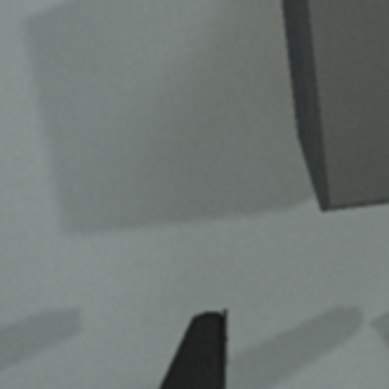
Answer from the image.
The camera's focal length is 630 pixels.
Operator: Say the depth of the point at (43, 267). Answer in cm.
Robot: about 12.4 centimetres
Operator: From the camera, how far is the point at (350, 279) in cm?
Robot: about 12.0 centimetres
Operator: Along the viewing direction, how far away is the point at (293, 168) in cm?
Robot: about 11.4 centimetres
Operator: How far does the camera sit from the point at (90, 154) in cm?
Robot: about 11.6 centimetres
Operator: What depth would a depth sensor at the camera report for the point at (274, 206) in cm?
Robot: about 11.6 centimetres
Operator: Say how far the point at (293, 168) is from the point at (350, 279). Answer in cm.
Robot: about 2.4 centimetres
